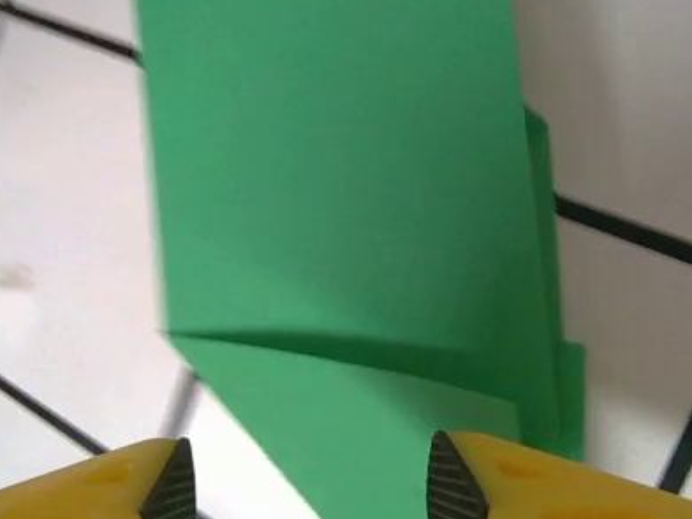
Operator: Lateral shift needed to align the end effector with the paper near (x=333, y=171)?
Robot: right: 0.6 cm
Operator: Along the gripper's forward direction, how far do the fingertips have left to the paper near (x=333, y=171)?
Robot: 7.2 cm
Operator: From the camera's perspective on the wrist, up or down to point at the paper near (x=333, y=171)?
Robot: up
